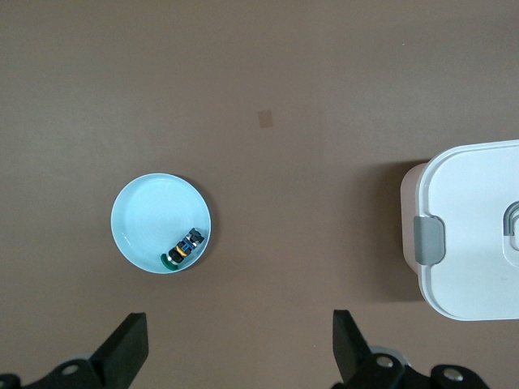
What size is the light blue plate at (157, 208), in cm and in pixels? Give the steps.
Actual size ≈ 18.3 cm
Edges: (160, 173), (160, 273)
Size in the image = 273 - 173 = 100 px
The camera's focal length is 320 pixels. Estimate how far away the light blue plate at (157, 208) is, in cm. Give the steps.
Depth = focal length * actual size / size in the image = 320 * 18.3 / 100 = 58.6 cm
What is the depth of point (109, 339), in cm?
12.2
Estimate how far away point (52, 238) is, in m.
0.600
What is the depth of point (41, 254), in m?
0.604
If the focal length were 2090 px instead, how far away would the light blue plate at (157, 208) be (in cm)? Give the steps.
Depth = focal length * actual size / size in the image = 2090 * 18.3 / 100 = 382.5 cm
